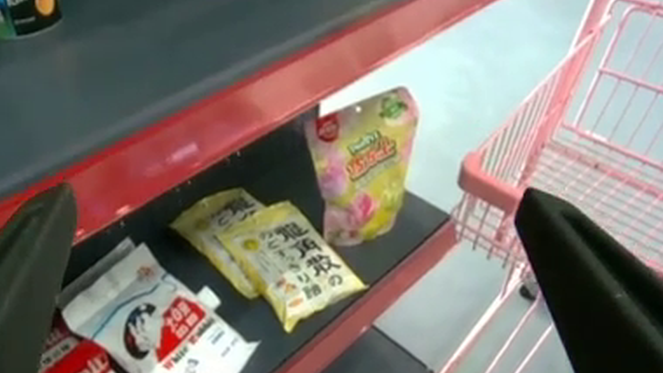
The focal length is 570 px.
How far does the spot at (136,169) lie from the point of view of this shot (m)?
0.33
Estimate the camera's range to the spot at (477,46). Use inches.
93
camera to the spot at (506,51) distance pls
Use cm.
233
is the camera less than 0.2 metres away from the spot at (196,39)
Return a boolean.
false
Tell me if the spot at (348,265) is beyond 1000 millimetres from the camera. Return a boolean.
false
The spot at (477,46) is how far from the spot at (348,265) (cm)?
179
